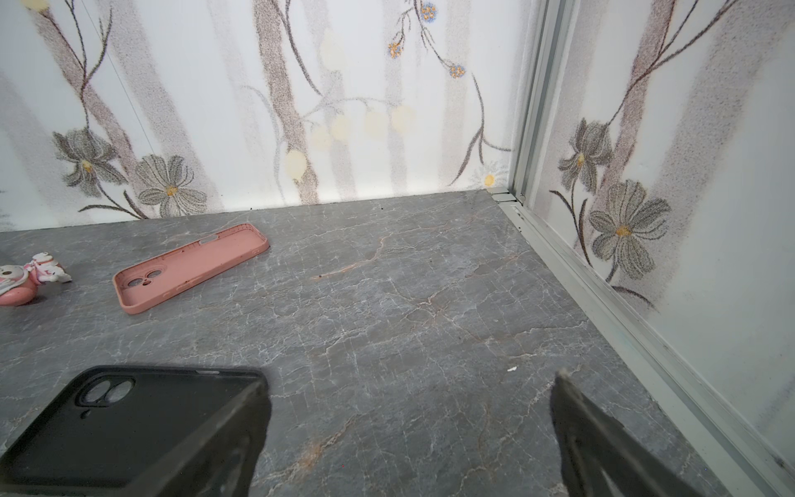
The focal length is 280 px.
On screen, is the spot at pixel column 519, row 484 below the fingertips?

Yes.

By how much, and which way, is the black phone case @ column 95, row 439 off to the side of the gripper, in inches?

For the black phone case @ column 95, row 439: 8.4 inches left.

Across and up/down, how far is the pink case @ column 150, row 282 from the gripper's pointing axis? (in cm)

To line the gripper up with the pink case @ column 150, row 282 in its own frame, it should move 28.6 centimeters left and 9.5 centimeters down.

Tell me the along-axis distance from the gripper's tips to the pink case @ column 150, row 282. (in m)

Close to 0.201 meters.

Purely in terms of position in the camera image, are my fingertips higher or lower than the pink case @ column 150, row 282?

The fingertips are lower in the camera image.

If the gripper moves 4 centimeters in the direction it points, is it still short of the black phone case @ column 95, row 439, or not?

Yes

